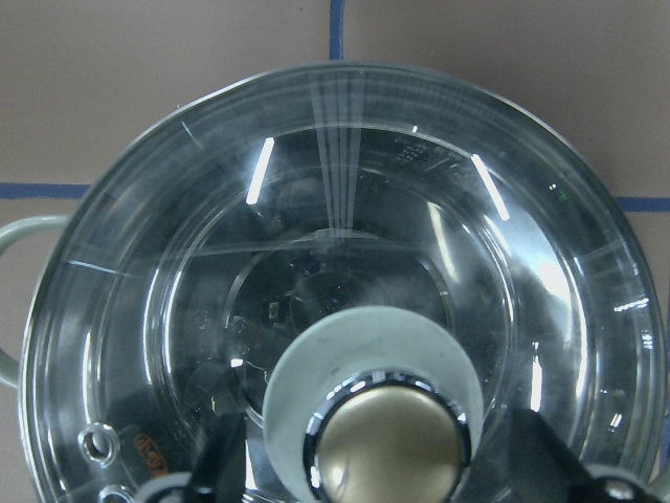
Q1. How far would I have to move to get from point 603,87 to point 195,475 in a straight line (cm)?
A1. 33.4 centimeters

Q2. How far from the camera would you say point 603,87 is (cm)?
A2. 31.9 centimeters

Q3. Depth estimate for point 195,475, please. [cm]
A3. 11.4 centimeters

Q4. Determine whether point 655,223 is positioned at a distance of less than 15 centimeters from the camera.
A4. No

